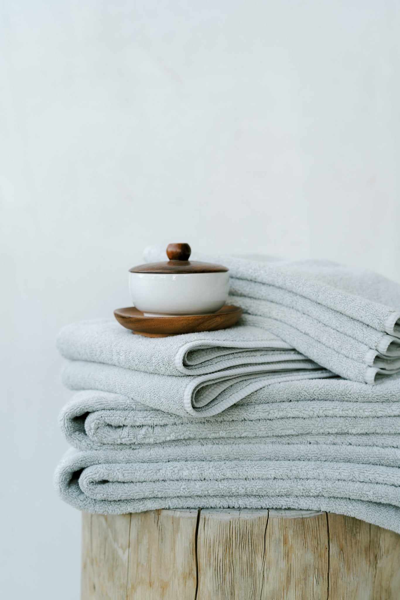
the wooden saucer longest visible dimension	12.4 cm
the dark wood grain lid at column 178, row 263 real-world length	9.9 cm
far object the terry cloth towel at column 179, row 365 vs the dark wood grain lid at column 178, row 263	the dark wood grain lid
